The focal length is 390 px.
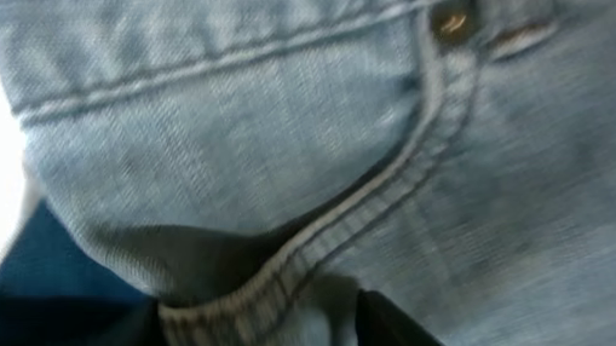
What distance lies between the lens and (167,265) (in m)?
0.085

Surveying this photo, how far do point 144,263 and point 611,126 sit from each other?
0.350ft

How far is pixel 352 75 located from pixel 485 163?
3.7 centimetres

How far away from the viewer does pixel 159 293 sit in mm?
85

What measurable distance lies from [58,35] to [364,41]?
0.062m

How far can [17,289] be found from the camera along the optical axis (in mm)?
83

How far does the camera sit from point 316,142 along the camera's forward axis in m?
0.086

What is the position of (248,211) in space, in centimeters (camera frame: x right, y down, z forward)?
(-1.3, 0.8, 8.6)

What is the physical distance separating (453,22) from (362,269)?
0.057 metres

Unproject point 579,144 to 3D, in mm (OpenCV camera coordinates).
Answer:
(60, -6, 92)

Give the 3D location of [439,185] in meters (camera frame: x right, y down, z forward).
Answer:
(0.030, 0.003, 0.093)

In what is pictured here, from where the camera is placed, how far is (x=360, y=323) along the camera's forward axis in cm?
9.4

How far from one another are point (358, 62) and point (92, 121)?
56mm

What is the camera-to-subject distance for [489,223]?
9.6 cm

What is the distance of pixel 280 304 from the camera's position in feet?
0.295

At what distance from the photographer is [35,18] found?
0.071 metres

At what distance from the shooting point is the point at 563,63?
87mm

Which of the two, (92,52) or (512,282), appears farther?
(512,282)

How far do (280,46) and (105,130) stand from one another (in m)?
0.039

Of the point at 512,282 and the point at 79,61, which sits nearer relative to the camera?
the point at 79,61

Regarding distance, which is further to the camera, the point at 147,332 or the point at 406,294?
the point at 406,294
